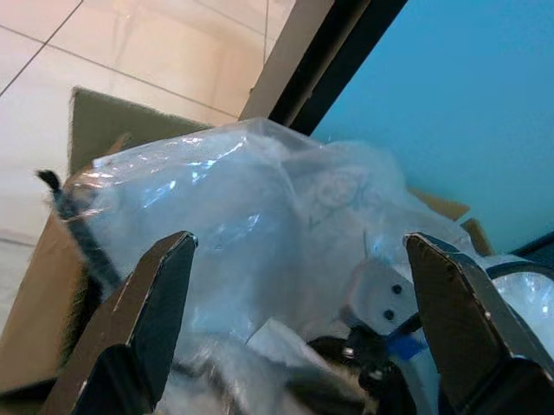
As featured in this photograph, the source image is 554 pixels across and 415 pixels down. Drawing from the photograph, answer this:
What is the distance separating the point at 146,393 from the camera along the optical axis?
0.074m

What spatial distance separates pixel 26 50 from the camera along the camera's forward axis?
91.4 centimetres

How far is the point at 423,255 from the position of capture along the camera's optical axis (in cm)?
10.0

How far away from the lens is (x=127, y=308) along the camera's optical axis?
74mm

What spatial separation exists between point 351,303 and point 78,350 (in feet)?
0.530

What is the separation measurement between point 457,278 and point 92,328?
8.1 centimetres

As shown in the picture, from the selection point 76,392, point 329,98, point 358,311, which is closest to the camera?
point 76,392

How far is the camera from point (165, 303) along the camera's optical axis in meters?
0.083

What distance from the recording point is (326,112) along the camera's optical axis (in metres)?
0.327

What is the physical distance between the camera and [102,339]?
6.9 cm

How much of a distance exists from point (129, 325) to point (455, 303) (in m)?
0.072

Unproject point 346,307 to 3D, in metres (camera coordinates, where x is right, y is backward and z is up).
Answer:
(0.039, -0.207, -0.059)

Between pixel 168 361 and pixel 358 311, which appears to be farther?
pixel 358 311

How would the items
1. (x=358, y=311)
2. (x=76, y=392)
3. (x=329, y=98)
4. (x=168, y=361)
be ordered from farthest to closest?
(x=329, y=98) → (x=358, y=311) → (x=168, y=361) → (x=76, y=392)

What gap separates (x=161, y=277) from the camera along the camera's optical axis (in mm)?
83

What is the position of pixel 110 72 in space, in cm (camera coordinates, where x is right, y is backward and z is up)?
(-48.5, -100.7, 38.8)

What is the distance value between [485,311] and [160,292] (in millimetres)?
71

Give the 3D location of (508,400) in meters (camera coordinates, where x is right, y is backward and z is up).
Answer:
(0.044, -0.068, -0.037)

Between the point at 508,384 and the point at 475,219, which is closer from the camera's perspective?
the point at 508,384

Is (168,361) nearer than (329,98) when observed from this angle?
Yes

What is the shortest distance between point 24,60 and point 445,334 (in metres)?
1.129

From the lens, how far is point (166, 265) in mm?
87

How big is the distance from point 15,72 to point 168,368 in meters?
1.049
